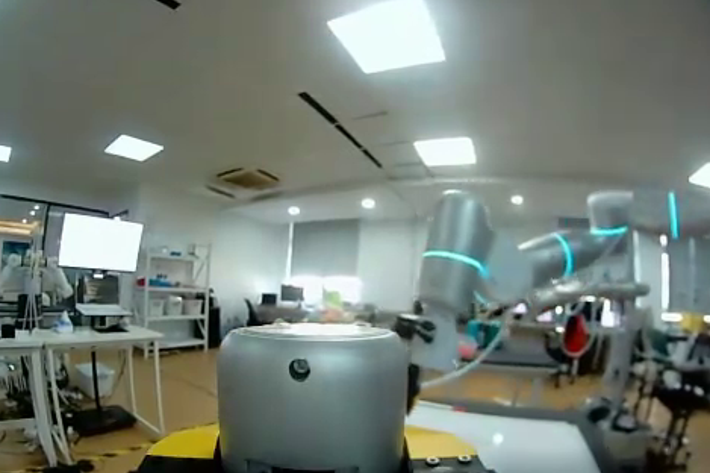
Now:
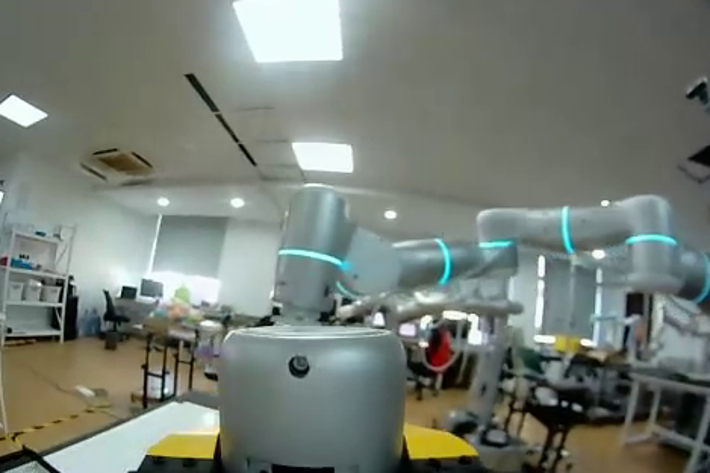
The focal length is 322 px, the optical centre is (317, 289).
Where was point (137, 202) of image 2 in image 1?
[267, 214]
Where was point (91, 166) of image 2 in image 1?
[217, 186]
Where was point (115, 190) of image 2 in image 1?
[245, 205]
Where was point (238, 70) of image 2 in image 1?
[348, 83]
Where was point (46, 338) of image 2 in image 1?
[189, 348]
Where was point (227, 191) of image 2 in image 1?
[356, 194]
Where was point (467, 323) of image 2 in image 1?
[600, 305]
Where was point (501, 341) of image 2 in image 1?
[631, 323]
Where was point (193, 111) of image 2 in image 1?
[312, 125]
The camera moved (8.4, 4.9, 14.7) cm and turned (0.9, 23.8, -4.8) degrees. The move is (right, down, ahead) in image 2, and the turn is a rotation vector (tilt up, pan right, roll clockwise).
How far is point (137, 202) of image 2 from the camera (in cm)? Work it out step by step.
Match in image 1: (267, 214)
Lens distortion: too large to triangulate
Depth by eye ≈ 481.9 cm
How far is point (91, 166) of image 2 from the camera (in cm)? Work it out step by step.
Match in image 1: (217, 186)
Lens distortion: too large to triangulate
Depth by eye ≈ 353.4 cm
